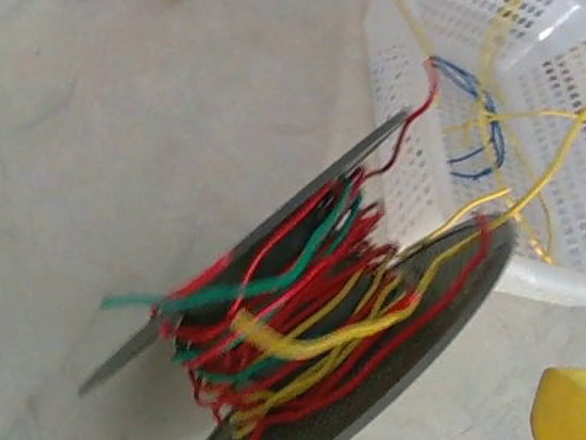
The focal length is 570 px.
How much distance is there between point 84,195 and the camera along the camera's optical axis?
1.164 ft

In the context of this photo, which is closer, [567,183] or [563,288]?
[563,288]

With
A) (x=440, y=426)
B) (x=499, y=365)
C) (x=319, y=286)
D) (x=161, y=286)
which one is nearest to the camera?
(x=319, y=286)

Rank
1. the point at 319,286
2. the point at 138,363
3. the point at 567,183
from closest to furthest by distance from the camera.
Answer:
the point at 319,286
the point at 138,363
the point at 567,183

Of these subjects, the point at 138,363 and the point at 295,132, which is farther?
the point at 295,132

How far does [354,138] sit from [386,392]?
1.160 ft

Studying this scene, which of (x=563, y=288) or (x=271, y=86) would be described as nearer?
(x=563, y=288)

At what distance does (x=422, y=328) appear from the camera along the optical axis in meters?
0.19

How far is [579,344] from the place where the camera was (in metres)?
0.52

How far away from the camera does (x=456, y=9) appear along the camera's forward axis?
0.59 m

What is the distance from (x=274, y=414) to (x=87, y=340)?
0.500 feet

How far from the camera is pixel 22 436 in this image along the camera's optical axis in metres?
0.28

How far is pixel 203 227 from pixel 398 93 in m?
0.19

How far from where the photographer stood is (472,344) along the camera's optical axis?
18.14 inches

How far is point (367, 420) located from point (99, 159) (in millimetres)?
271

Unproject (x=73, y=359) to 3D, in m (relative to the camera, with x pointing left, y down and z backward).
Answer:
(0.122, 0.078, -0.311)

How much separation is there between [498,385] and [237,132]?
0.28m

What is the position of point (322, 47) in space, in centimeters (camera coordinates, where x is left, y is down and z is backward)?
(-2.8, -16.3, -53.3)

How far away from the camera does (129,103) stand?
0.40m

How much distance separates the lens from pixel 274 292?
215 mm

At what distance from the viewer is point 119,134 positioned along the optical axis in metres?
0.39

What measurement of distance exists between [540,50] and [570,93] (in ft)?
0.21

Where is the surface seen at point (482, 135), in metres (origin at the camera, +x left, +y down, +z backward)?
(-0.186, -0.084, -0.576)
